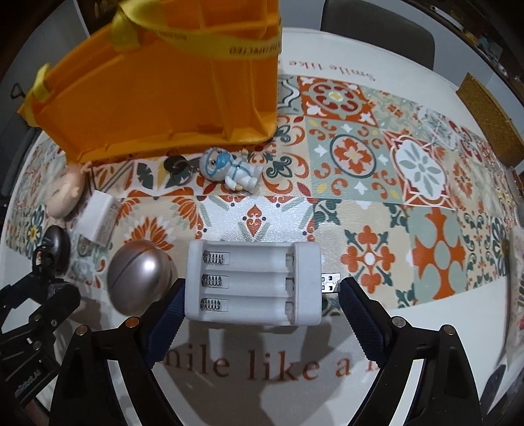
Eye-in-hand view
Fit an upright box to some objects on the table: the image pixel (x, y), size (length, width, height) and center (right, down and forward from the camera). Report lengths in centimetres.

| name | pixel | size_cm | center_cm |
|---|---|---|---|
| astronaut figurine keychain | [216, 164] | [4.6, 3.1, 2.6] | [-2.3, -3.5, 15.9] |

